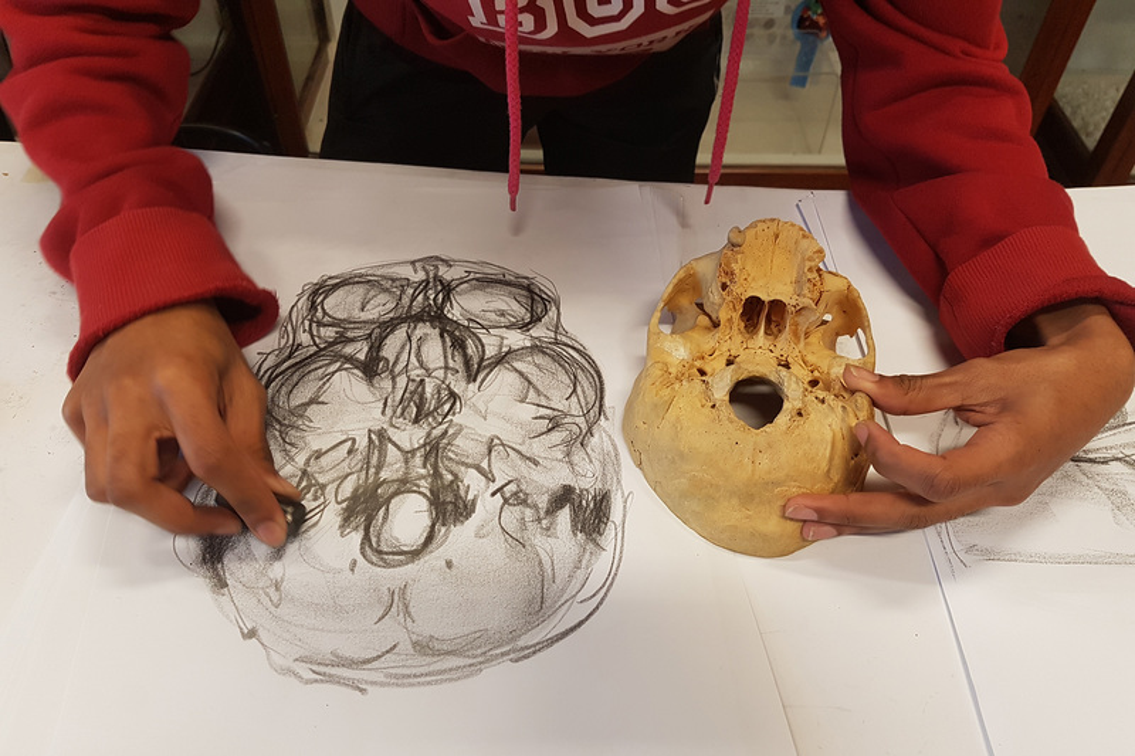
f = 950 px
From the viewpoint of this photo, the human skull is 20.3 inches away.
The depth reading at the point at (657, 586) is 19.0 inches.
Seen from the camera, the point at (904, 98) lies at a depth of 23.5 inches.
